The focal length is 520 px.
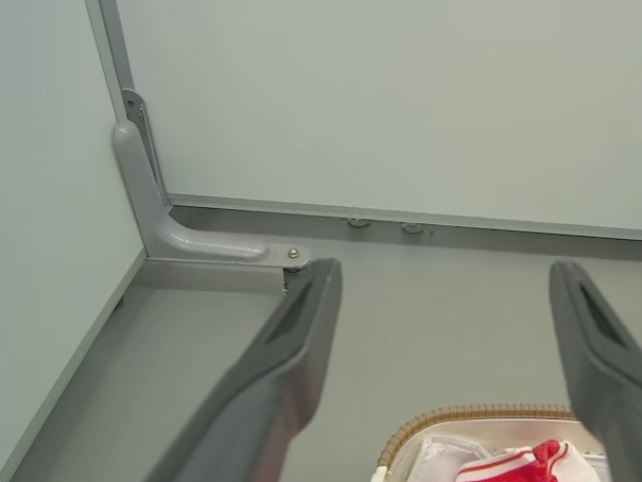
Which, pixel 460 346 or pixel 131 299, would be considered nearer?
pixel 460 346

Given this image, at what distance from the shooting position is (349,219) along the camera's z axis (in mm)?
839

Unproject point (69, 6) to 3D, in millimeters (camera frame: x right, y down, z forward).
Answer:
(-234, -223, 543)

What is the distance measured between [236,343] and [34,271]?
10.44 inches

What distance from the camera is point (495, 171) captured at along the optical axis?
0.74 meters

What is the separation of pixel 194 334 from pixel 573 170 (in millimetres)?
587

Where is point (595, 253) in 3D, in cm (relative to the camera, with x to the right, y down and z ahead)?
(47.8, 2.0, 83.3)

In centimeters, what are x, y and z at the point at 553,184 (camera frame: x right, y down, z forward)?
(35.3, -8.8, 74.2)

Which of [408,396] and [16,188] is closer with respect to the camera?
[16,188]

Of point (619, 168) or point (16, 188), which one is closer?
point (16, 188)

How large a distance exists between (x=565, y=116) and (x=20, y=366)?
689 mm

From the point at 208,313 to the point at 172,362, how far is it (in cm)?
9.0

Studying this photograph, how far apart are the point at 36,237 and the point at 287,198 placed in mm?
369

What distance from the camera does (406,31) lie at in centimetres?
64.8

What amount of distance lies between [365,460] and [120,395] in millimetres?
304

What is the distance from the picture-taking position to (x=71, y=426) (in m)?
0.64

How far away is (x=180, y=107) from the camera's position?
75.8 cm

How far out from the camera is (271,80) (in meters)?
0.71

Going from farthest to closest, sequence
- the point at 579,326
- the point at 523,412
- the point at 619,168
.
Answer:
the point at 619,168 → the point at 523,412 → the point at 579,326

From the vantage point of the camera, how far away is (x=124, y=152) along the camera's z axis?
650mm

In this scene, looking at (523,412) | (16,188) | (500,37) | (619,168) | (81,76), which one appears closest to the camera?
(523,412)

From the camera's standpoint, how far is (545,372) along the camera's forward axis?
2.119ft

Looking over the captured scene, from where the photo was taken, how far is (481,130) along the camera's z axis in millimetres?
709
